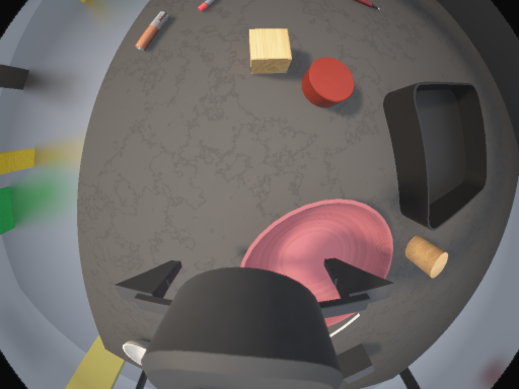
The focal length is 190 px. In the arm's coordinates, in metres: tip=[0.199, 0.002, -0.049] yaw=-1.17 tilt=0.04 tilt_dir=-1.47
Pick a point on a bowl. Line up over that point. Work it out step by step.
Bowl: at (320, 240)
Where the gripper would land: (251, 252)
Gap right in the picture ≈ 0.073 m
Gap up in the picture ≈ -0.013 m (measured parallel to the ground, though from here the point appears above the landing spot)
Picture right, in the arm's axes = (cos(yaw), sin(yaw)) = (cos(-1.17), sin(-1.17)) = (0.390, -0.921)
Picture up, in the arm's axes = (-sin(yaw), cos(yaw)) = (0.921, 0.390)
Move = gap right × picture right + gap up × picture up = 0.073 × (0.390, -0.921) + (-0.013) × (0.921, 0.390) = (0.016, -0.072) m
Target = tip + move = (0.199, 0.002) + (0.016, -0.072) = (0.215, -0.070) m
Distance to move = √(0.016² + (-0.072)²) = 0.074 m
Already lined up (within 0.02 m)? 0.074 ≥ 0.02, so no
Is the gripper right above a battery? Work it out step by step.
Battery: at (152, 30)
Where the gripper would land: (251, 252)
Gap right in the picture ≈ -0.098 m
Gap up in the picture ≈ 0.225 m
Picture right, in the arm's axes = (cos(yaw), sin(yaw)) = (cos(-1.17), sin(-1.17)) = (0.390, -0.921)
Picture up, in the arm's axes = (-sin(yaw), cos(yaw)) = (0.921, 0.390)
Move = gap right × picture right + gap up × picture up = -0.098 × (0.390, -0.921) + 0.225 × (0.921, 0.390) = (0.169, 0.178) m
Target = tip + move = (0.199, 0.002) + (0.169, 0.178) = (0.368, 0.180) m
Distance to move = √(0.169² + 0.178²) = 0.245 m
Lined up (within 0.02 m)? 0.245 ≥ 0.02, so no
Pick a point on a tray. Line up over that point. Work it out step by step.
Tray: at (439, 149)
Where the gripper would land: (251, 252)
Gap right in the picture ≈ 0.261 m
Gap up in the picture ≈ 0.093 m
Picture right, in the arm's axes = (cos(yaw), sin(yaw)) = (cos(-1.17), sin(-1.17)) = (0.390, -0.921)
Picture up, in the arm's axes = (-sin(yaw), cos(yaw)) = (0.921, 0.390)
Move = gap right × picture right + gap up × picture up = 0.261 × (0.390, -0.921) + 0.093 × (0.921, 0.390) = (0.187, -0.204) m
Target = tip + move = (0.199, 0.002) + (0.187, -0.204) = (0.386, -0.202) m
Distance to move = √(0.187² + (-0.204)²) = 0.277 m
Already lined up (within 0.02 m)? 0.277 ≥ 0.02, so no
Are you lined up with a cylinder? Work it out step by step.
Cylinder: at (327, 82)
Where the gripper would land: (251, 252)
Gap right in the picture ≈ 0.069 m
Gap up in the picture ≈ 0.138 m
Picture right, in the arm's axes = (cos(yaw), sin(yaw)) = (cos(-1.17), sin(-1.17)) = (0.390, -0.921)
Picture up, in the arm's axes = (-sin(yaw), cos(yaw)) = (0.921, 0.390)
Move = gap right × picture right + gap up × picture up = 0.069 × (0.390, -0.921) + 0.138 × (0.921, 0.390) = (0.154, -0.010) m
Target = tip + move = (0.199, 0.002) + (0.154, -0.010) = (0.353, -0.008) m
Distance to move = √(0.154² + (-0.010)²) = 0.154 m
Lined up (within 0.02 m)? 0.154 ≥ 0.02, so no
